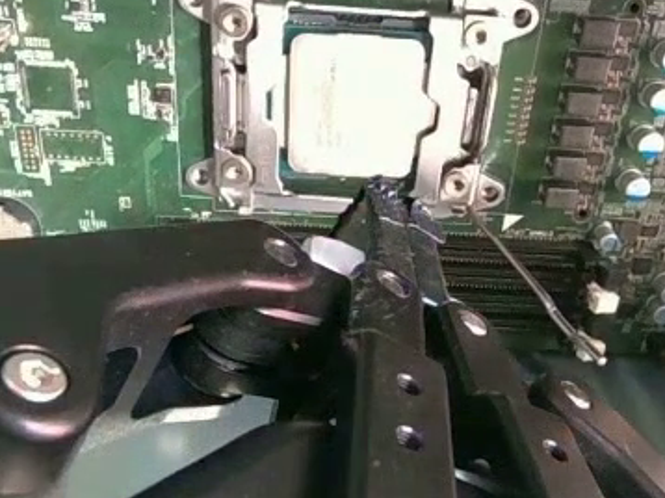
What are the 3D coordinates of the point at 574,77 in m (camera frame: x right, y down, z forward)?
(0.071, -0.050, 0.216)

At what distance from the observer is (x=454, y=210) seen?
0.241m

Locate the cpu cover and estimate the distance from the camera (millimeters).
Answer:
[229, 80], 217 millimeters

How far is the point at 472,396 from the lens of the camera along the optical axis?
0.101 metres

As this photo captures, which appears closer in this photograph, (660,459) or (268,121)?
(660,459)

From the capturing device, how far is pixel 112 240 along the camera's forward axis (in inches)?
3.71

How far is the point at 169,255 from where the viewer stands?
9.7 centimetres

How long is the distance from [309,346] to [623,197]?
0.542 ft

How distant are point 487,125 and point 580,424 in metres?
0.131

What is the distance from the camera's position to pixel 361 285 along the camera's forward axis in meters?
0.116

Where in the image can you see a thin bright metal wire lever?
[535,283]

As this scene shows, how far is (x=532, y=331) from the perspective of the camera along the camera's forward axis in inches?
10.52

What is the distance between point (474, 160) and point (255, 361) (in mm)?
141

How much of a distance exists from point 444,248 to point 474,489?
16.6 cm

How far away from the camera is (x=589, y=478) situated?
88 millimetres

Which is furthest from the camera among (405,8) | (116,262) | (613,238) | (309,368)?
(613,238)

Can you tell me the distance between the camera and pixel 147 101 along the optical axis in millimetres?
227

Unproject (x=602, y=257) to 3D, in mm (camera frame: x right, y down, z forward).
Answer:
(90, 3, 246)

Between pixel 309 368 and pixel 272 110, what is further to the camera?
pixel 272 110
